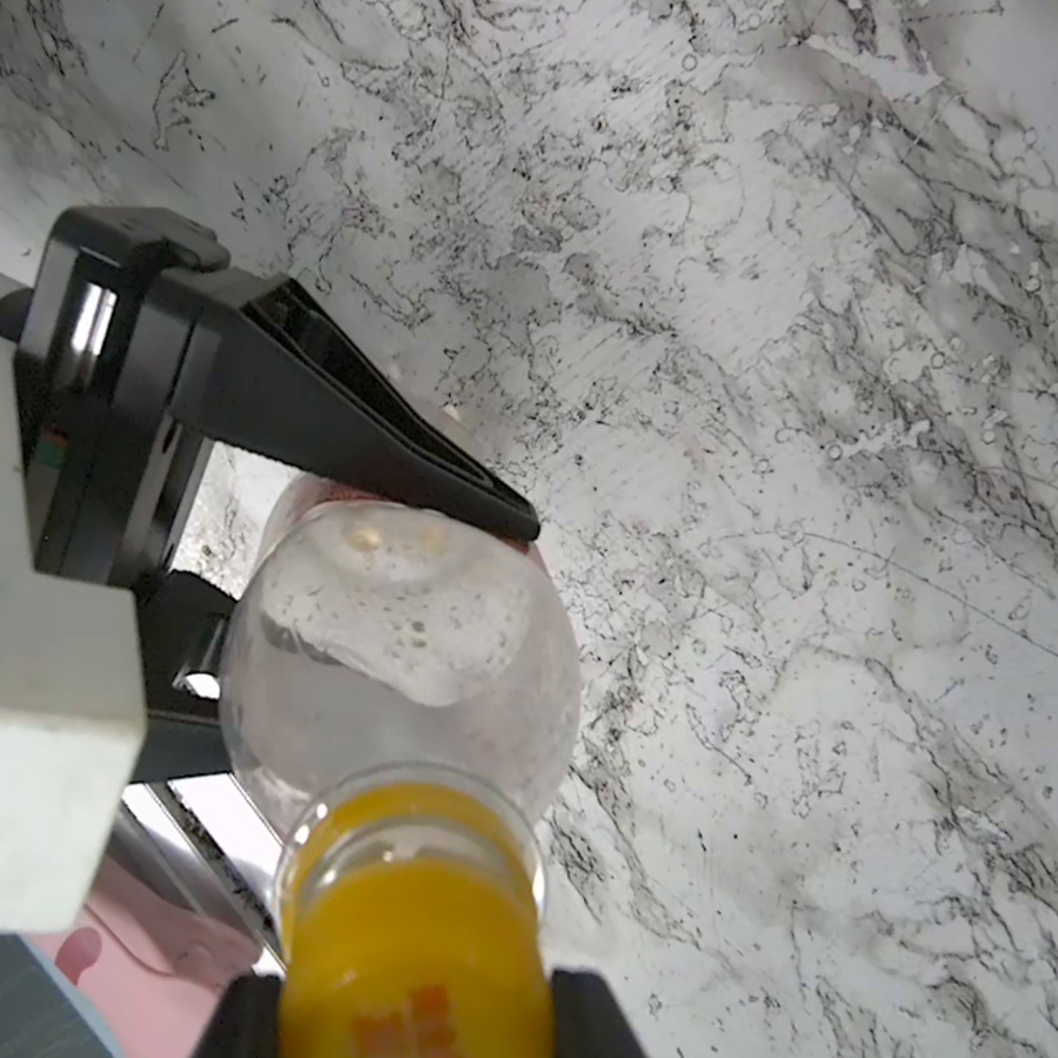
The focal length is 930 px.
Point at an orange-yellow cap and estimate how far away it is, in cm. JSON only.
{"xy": [419, 998], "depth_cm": 8.5}
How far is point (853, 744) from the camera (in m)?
0.351
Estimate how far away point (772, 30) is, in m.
0.314
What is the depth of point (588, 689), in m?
0.348
